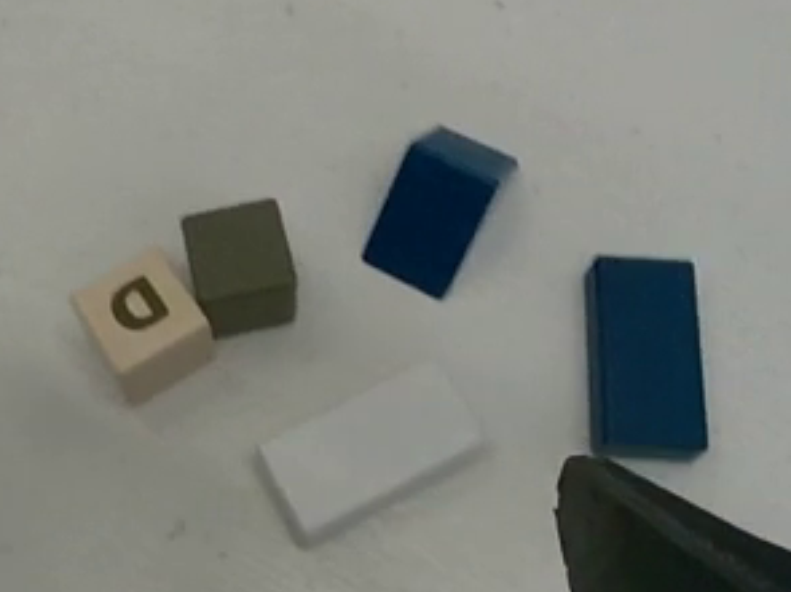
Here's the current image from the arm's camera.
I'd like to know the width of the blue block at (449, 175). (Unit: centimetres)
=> 2.8
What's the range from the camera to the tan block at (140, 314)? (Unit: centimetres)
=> 29.3
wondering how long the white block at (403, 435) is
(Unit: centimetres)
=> 5.9
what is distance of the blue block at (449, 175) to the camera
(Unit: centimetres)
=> 31.0
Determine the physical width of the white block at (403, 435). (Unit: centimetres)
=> 3.0
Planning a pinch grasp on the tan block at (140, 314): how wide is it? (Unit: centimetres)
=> 3.0
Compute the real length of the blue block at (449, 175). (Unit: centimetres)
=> 4.8
